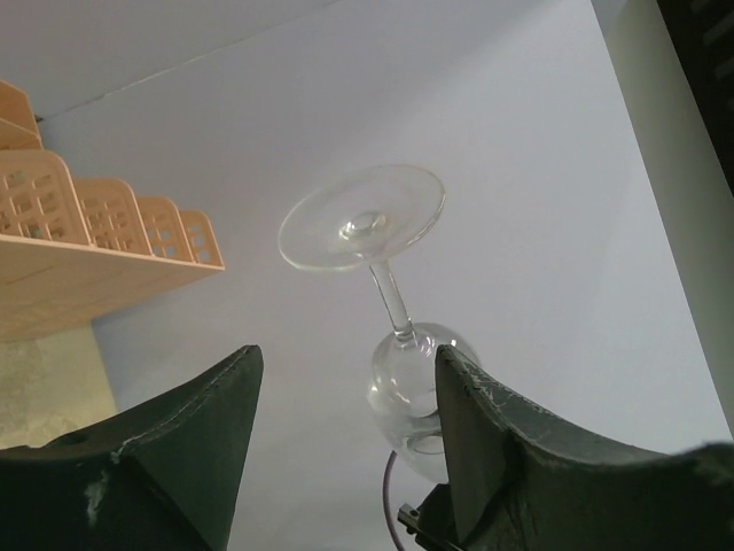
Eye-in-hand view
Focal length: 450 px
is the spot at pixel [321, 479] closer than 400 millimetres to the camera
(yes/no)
no
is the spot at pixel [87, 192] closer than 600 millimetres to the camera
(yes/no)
yes
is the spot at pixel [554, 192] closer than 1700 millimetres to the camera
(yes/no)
yes
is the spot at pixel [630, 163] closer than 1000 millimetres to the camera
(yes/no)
yes
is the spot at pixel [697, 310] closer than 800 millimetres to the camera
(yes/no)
no
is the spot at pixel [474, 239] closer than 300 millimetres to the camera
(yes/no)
no
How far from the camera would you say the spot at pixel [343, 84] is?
Its depth is about 731 millimetres.
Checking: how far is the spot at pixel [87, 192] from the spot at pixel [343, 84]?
455 millimetres or so.
